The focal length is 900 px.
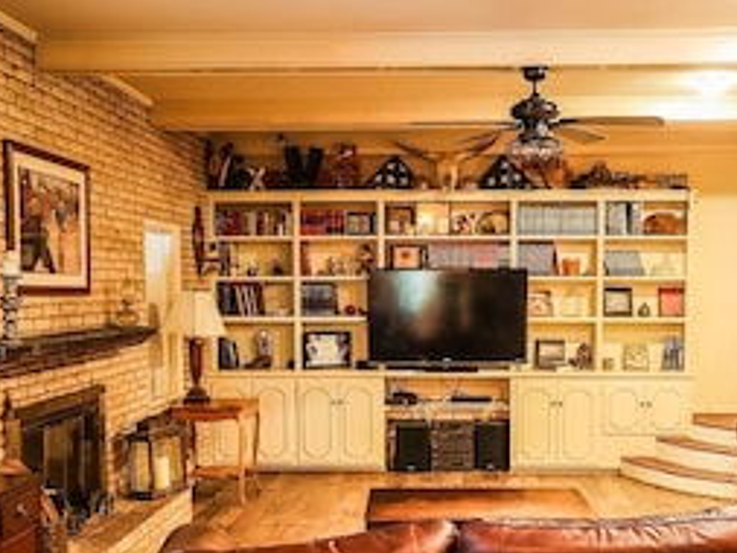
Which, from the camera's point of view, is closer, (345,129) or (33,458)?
(33,458)

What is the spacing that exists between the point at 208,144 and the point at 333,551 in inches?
214

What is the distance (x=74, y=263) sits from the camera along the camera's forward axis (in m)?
4.90

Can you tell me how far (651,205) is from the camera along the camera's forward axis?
23.3 ft

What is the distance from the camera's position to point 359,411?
7.09 m

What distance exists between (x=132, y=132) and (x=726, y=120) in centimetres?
383

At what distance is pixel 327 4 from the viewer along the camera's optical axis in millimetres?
4060

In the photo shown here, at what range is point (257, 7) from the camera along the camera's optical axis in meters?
4.11

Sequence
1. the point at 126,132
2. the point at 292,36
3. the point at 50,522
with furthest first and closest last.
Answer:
the point at 126,132 → the point at 292,36 → the point at 50,522

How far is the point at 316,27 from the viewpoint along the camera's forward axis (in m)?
4.45

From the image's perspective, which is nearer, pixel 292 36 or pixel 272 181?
pixel 292 36

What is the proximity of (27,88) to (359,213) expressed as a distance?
10.8 ft

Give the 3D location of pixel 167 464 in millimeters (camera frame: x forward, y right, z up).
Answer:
(5356, -1188, -1131)

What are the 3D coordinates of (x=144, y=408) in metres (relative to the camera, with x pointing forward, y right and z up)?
(5.98, -1.47, -0.89)

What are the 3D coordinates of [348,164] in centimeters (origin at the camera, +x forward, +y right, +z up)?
(734, -14, 87)

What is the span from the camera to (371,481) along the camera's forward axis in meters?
6.79

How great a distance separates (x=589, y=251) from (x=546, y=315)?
2.06 ft

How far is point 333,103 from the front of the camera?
5.98 meters

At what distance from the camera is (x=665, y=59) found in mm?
4398

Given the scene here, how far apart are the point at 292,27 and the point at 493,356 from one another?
3385 mm

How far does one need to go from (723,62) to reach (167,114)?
3.55 meters

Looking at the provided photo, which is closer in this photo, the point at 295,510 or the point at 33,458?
the point at 33,458

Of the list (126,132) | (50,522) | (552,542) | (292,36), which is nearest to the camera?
(552,542)
